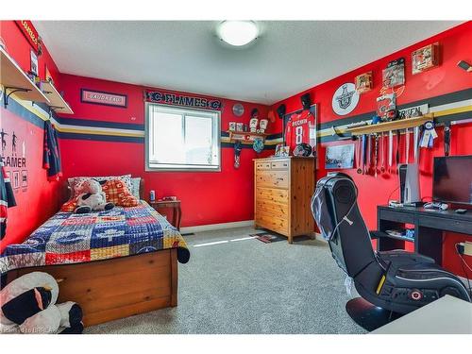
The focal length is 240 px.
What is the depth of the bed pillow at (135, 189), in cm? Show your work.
Edge pixels: (138, 177), (136, 198)
Real size ≈ 32.6 cm
Apparent size = sqrt((138 - 136)^2 + (198 - 177)^2) = 21 px
Depth = focal length * real size / apparent size = 240 * 32.6 / 21 = 372.6 cm
